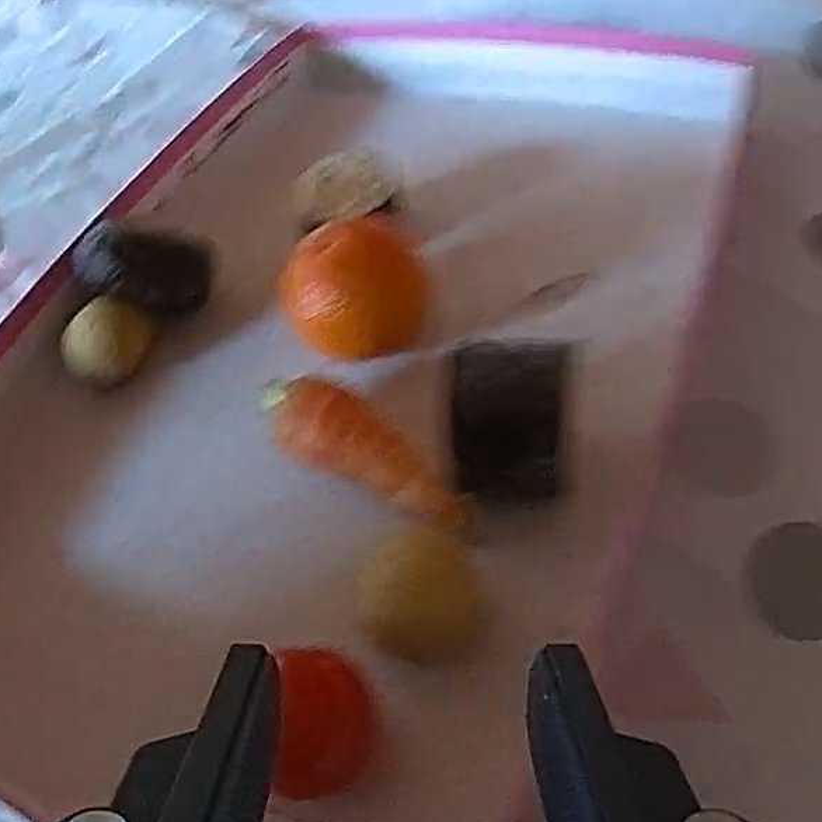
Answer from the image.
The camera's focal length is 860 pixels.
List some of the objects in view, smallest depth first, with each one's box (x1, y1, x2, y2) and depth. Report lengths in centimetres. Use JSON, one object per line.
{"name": "red tomato", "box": [271, 647, 377, 800], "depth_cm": 15.0}
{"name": "yellow potato", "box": [358, 525, 485, 665], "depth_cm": 16.9}
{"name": "orange carrot", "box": [265, 376, 471, 533], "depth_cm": 20.4}
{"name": "small orange fruit", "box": [278, 216, 429, 361], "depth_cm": 21.6}
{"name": "yellow potato", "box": [60, 296, 154, 389], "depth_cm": 23.9}

